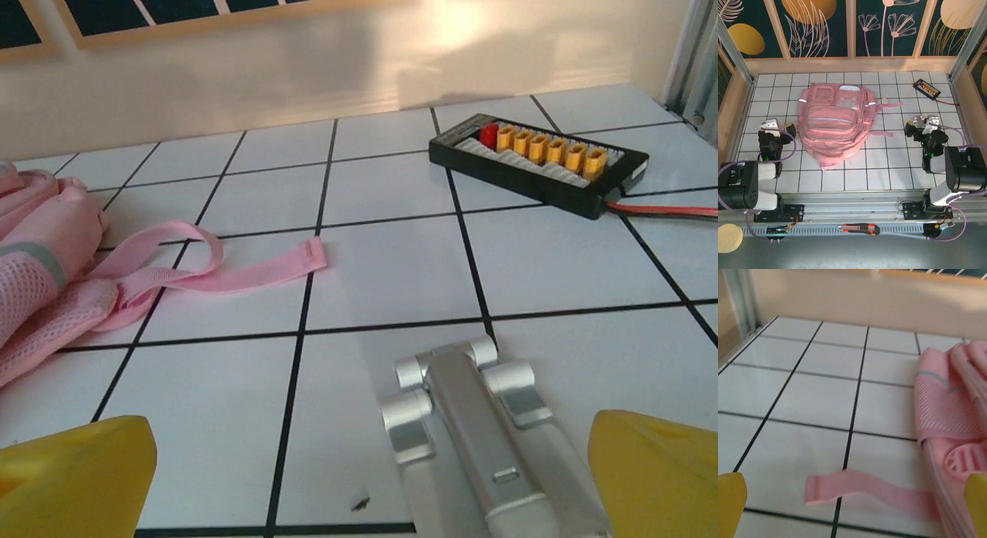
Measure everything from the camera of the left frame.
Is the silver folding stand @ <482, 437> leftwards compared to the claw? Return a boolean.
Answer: false
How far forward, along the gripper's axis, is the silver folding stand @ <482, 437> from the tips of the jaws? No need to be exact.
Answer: 5 cm
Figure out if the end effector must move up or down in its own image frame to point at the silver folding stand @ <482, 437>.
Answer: down
